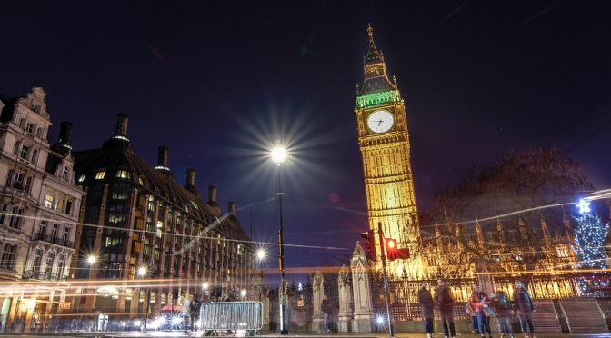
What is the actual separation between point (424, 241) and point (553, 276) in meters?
15.1

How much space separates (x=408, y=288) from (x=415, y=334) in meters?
5.14

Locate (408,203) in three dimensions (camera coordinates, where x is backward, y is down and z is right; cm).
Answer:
(-7131, 650, 1917)

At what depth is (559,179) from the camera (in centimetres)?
3011

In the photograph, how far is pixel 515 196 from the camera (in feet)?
103

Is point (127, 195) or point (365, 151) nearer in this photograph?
point (127, 195)

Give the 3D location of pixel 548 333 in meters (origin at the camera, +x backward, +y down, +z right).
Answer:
(-16.69, 7.14, 10.57)

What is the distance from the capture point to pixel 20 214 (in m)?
39.5

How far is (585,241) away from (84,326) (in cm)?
4883

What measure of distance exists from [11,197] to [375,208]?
2166 inches

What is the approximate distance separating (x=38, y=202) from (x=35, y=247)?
484 centimetres

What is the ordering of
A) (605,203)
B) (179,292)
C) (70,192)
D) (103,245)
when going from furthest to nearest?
1. (179,292)
2. (103,245)
3. (70,192)
4. (605,203)

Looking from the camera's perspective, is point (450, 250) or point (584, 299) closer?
point (584, 299)

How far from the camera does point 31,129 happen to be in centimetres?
4244

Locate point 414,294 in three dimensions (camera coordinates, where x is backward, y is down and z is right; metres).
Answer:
(-21.98, 7.21, 6.22)

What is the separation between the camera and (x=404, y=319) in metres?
20.2

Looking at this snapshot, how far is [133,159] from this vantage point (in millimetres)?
73500

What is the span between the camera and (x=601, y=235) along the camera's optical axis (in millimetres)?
39375

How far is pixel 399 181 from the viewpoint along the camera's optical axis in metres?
73.8

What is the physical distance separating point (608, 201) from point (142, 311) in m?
64.5

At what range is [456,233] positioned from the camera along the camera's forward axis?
4769 centimetres

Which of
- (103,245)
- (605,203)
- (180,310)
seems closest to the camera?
(180,310)

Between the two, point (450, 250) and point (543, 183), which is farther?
point (450, 250)
